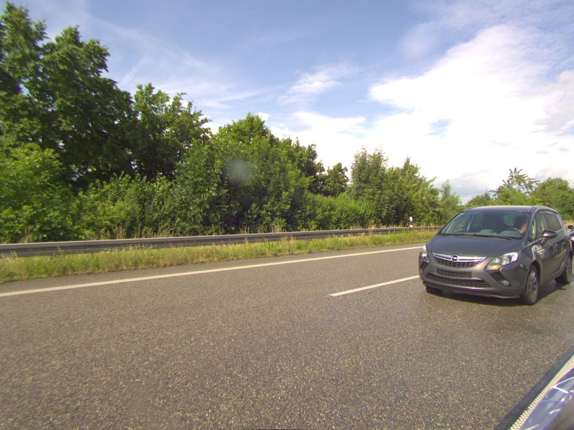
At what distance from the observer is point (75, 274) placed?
830 cm

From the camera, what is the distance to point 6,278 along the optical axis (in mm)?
7444

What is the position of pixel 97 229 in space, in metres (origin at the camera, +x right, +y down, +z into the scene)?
(-6.37, 0.46, 11.82)

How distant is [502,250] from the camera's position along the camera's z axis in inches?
230

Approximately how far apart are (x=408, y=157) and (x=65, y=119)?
27872 mm

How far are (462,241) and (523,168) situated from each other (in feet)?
208

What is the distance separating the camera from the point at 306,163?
28.8m

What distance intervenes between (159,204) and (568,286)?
13415mm

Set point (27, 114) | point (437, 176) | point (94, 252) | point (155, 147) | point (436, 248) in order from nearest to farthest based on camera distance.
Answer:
point (436, 248) < point (94, 252) < point (27, 114) < point (155, 147) < point (437, 176)

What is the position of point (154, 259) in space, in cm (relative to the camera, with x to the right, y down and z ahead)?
(-364, 119, 971)

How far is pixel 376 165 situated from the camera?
77.3ft

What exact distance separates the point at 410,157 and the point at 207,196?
2468 centimetres

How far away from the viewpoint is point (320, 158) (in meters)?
31.1

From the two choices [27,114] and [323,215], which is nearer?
[27,114]

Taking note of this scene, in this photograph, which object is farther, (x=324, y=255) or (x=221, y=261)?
(x=324, y=255)

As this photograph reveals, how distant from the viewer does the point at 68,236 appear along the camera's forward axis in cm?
1062

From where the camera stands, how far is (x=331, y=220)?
19.7m

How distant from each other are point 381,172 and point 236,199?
36.6 feet

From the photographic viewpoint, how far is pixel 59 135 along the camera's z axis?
1451cm

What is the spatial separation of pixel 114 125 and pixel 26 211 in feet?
25.8

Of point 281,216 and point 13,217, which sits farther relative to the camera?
point 281,216

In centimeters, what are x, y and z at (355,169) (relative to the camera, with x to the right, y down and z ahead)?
(457, -294, 2380)

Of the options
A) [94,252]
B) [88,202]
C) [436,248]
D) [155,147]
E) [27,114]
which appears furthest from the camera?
[155,147]
